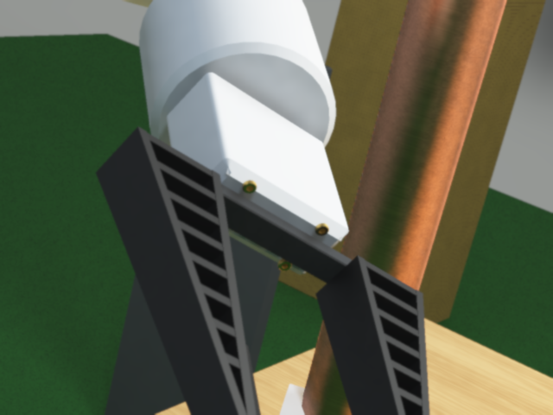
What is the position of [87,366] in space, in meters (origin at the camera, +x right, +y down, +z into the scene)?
(-0.463, 0.389, 3.144)

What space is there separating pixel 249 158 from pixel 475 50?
22.0 centimetres

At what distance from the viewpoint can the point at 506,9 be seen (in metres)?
3.51

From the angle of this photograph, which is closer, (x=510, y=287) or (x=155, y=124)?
(x=155, y=124)

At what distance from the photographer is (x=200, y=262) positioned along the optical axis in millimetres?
379

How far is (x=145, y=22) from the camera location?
1.715 feet

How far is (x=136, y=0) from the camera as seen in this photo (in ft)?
1.95

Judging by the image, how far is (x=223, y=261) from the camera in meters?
0.39

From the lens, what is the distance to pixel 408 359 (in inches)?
17.18

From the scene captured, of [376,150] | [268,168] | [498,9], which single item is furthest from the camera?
[376,150]

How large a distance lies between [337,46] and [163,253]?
3417mm

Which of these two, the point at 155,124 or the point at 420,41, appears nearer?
the point at 155,124

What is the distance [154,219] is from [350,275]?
0.09 m

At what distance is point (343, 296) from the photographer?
17.77 inches

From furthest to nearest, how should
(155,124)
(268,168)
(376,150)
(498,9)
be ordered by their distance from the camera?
(376,150)
(498,9)
(155,124)
(268,168)

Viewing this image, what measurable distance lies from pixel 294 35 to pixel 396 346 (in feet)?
0.43

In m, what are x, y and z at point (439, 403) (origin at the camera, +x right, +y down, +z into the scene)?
(0.162, 0.194, 1.275)

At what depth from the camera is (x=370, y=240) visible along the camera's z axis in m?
0.68

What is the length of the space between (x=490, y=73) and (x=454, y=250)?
1.887 feet

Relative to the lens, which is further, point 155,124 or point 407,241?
point 407,241

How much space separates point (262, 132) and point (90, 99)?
5.07m

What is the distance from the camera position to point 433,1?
0.62 m

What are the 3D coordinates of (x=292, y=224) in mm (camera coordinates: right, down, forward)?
(6, 6, 450)
